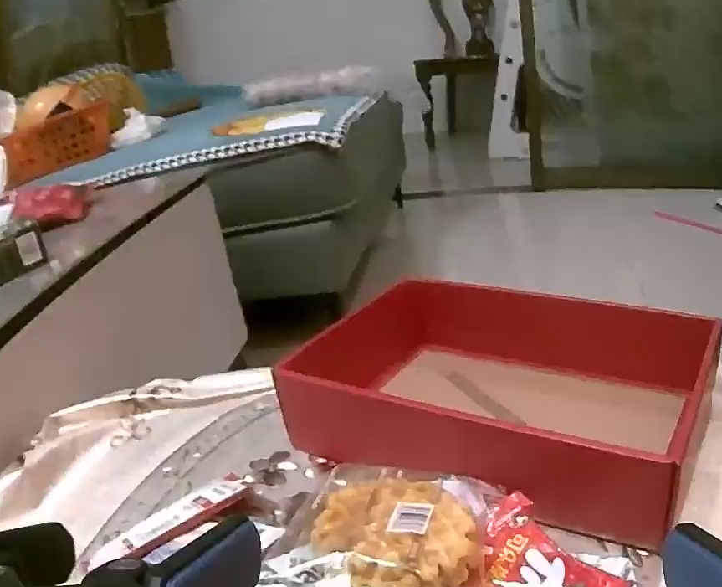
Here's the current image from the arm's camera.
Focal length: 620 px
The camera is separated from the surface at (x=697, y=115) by 1.72 m.
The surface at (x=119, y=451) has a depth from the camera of 0.50 m.
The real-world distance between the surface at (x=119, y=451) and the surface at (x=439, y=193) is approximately 1.65 m.
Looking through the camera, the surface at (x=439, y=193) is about 2.02 m away.
